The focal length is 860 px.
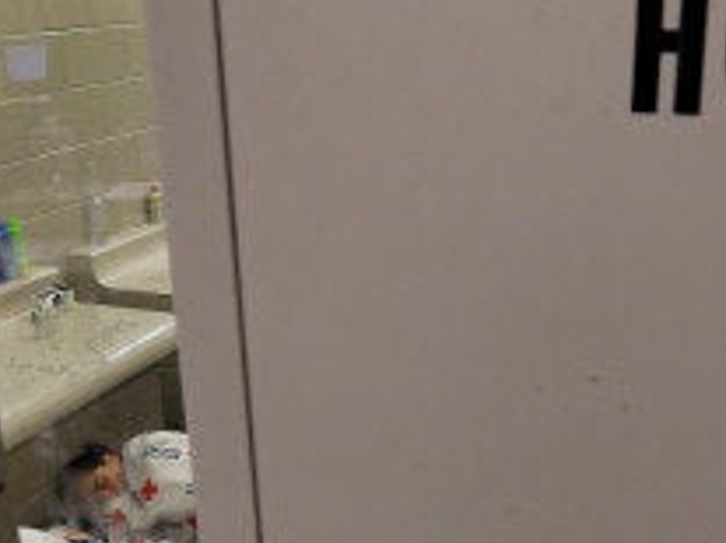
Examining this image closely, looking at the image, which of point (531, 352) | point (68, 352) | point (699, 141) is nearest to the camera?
point (699, 141)

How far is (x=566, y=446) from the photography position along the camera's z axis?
0.49 m

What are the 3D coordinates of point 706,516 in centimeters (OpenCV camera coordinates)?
(19, 14, 46)

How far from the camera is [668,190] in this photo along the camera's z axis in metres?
0.42

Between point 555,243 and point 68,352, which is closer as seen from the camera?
point 555,243

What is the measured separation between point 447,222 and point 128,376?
153 centimetres

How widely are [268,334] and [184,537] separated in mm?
1325

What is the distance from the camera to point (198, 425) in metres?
0.60

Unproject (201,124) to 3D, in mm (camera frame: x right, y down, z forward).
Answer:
(-89, -88, 524)

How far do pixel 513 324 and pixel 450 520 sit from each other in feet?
0.45

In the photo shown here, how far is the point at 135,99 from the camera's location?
2400 millimetres

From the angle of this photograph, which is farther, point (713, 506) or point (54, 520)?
point (54, 520)

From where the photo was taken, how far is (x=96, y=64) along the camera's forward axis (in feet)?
7.38

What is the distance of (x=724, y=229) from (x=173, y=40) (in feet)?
1.08

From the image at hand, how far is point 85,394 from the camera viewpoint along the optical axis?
1776mm

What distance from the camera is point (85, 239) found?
7.44 ft

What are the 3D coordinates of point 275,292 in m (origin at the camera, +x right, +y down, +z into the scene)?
(-0.05, 0.01, 0.54)

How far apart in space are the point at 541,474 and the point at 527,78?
23 centimetres

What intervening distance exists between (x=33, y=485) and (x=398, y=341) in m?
1.60

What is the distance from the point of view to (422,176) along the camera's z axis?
47 cm

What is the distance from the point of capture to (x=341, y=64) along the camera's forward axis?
474 mm

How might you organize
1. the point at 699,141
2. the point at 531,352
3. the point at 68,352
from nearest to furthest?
the point at 699,141 < the point at 531,352 < the point at 68,352
